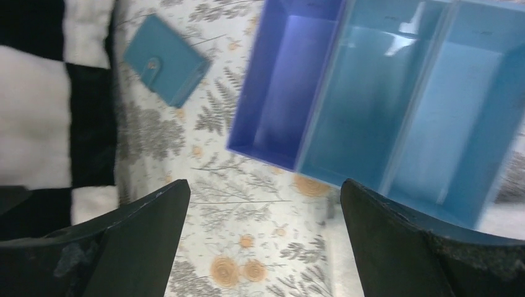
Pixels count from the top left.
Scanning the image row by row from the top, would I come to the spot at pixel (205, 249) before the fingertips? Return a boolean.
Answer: False.
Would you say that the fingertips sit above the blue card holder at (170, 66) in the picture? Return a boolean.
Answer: False.
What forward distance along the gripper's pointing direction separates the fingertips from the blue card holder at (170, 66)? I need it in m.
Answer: About 0.214 m.
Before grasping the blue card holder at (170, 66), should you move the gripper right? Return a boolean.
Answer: False
